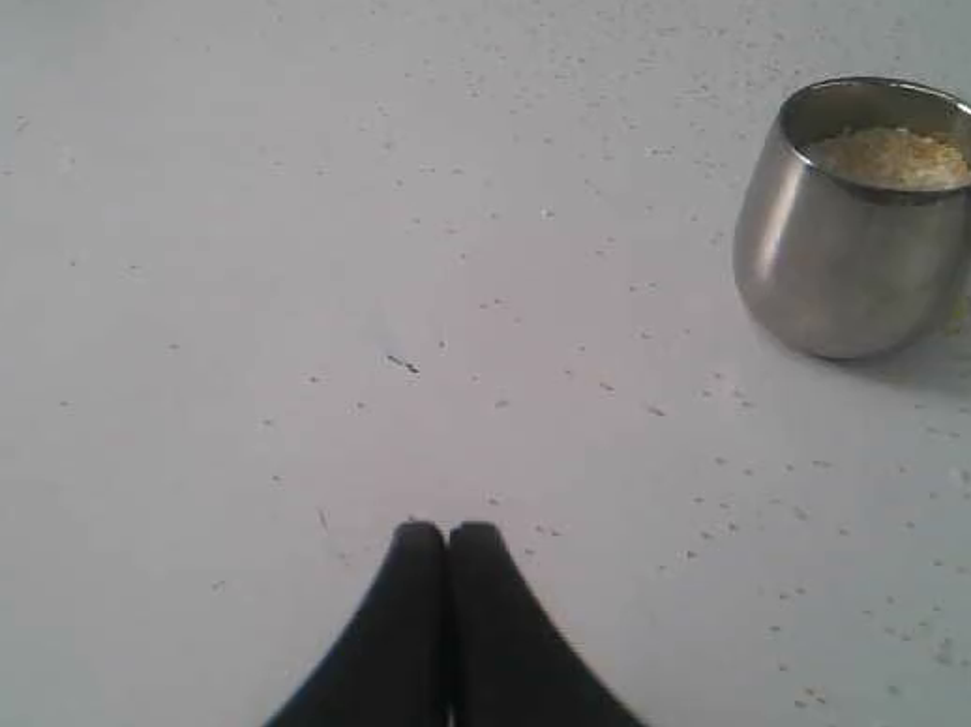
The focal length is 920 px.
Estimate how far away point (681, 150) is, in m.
0.41
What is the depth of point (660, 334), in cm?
33.3
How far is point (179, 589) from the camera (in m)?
0.26
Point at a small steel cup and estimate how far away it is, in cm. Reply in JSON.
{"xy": [850, 268], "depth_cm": 29.2}
